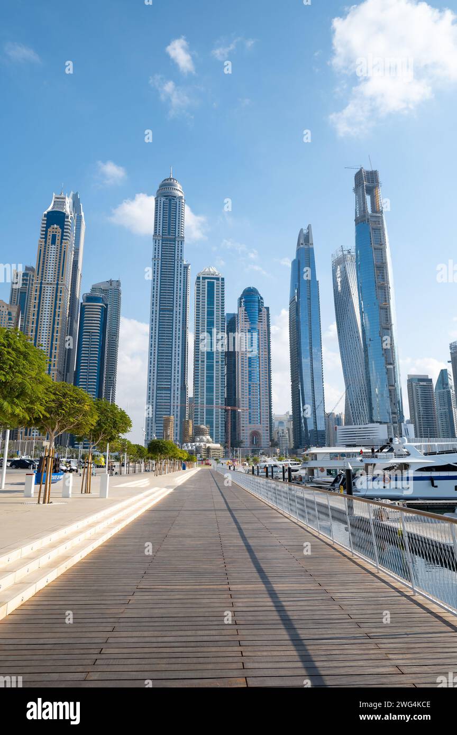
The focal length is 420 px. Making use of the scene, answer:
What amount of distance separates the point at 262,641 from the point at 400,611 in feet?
6.34

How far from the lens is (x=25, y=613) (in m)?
4.79

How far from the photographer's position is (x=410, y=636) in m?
4.14

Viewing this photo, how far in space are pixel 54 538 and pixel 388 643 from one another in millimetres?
6088

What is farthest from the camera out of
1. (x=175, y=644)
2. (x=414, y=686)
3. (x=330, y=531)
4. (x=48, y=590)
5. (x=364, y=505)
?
(x=330, y=531)

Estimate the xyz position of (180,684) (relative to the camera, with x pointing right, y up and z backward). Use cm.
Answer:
(-37, -239, -319)

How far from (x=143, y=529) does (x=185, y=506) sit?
562cm

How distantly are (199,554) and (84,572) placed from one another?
2156 millimetres

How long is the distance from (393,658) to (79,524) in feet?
24.5

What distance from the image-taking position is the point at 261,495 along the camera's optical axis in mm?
21281

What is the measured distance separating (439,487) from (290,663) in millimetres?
30039

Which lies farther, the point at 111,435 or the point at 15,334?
the point at 111,435

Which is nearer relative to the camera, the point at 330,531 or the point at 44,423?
the point at 330,531

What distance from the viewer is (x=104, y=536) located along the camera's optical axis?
9.43 metres

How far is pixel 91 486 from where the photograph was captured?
24.5 meters

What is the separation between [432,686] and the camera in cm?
324

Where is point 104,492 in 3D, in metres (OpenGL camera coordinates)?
(-4.86, -4.90, -16.55)

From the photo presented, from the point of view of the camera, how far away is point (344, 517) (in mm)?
8711

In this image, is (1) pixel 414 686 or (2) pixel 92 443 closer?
(1) pixel 414 686

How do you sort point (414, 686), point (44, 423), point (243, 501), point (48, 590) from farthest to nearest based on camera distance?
point (243, 501), point (44, 423), point (48, 590), point (414, 686)

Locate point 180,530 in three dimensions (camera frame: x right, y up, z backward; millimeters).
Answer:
(-1227, -4170, -10828)

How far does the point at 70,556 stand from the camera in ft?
23.6
